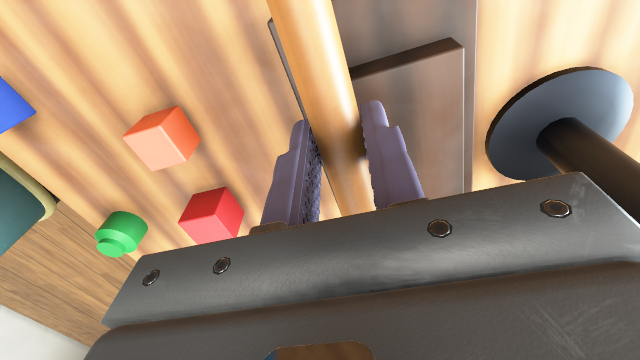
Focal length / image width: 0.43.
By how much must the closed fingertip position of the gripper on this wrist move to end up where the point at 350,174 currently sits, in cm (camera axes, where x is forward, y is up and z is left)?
(-1.2, -2.5, -0.4)

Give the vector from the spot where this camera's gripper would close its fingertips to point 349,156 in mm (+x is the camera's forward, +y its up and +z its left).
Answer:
(-17, -17, -3)

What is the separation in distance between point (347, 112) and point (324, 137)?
0.015 metres

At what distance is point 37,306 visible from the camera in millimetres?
2231

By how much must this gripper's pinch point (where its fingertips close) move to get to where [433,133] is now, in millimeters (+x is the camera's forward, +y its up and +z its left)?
(39, 3, -65)

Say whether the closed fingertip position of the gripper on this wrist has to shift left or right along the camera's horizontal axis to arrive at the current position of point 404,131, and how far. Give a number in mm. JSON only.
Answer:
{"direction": "right", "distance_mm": 46}

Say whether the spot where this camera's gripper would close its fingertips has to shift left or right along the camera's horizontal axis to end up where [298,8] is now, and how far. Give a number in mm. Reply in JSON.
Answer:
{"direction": "left", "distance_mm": 18}

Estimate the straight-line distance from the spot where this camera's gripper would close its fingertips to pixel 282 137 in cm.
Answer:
12.9

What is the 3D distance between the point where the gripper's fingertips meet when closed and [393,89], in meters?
0.048

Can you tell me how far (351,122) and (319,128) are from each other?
0.048 feet

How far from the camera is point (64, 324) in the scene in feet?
7.991

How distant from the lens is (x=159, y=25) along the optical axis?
0.692ft

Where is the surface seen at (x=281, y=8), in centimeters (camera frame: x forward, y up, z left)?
(10.3, 6.2, 1.4)

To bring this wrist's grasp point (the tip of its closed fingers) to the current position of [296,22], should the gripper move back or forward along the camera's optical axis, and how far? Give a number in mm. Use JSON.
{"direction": "back", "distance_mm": 46}

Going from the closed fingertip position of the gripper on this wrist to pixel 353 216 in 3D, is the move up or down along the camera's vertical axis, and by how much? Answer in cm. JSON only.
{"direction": "down", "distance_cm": 3.6}

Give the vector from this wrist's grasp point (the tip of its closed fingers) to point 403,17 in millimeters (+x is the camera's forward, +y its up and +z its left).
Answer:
(17, 67, -38)

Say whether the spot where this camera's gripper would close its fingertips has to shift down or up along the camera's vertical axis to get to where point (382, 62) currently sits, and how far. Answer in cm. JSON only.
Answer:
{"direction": "up", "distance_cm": 4.4}

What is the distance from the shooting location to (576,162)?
8.24 inches

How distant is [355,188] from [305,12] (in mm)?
79

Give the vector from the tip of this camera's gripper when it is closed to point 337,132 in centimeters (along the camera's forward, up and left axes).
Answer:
(-2.3, -0.7, 0.3)
